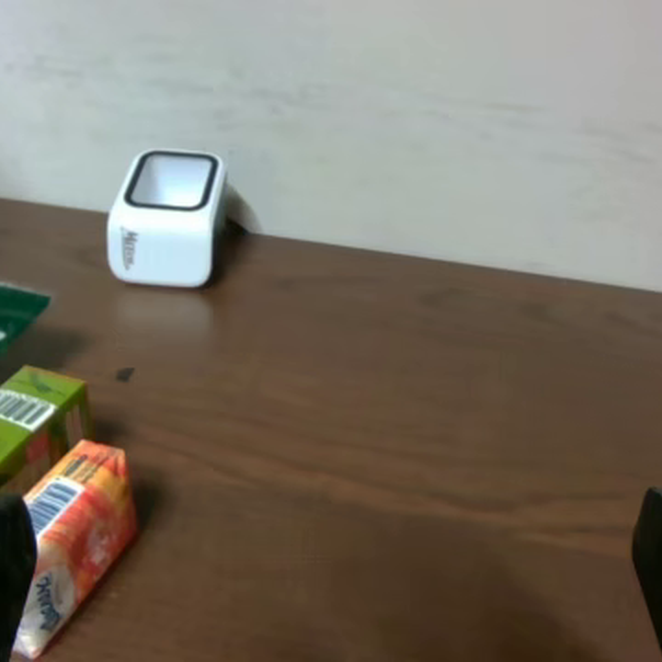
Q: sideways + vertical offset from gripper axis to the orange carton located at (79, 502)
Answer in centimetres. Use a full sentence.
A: The in-plane displacement from the gripper axis to the orange carton located at (79, 502) amounts to 10.0 centimetres left and 9.2 centimetres down.
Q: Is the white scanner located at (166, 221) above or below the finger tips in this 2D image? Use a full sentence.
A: In the 2D image, the white scanner located at (166, 221) is above the finger tips.
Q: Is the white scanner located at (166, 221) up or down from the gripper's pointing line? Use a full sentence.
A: To aim directly at the white scanner located at (166, 221), the end effector must shift, in its own frame, down.
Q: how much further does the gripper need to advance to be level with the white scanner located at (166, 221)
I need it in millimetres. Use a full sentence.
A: Moving straight along its axis, the tool tip reaches the level of the white scanner located at (166, 221) after 405 millimetres.
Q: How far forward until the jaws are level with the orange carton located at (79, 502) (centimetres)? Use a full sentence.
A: The approach-axis offset between the TCP and the orange carton located at (79, 502) is 11.6 centimetres.
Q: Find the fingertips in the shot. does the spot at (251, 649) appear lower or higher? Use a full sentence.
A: The spot at (251, 649) is lower in the shot.
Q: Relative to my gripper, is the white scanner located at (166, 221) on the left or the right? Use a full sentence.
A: For alignment with the white scanner located at (166, 221), the direction of travel is left.
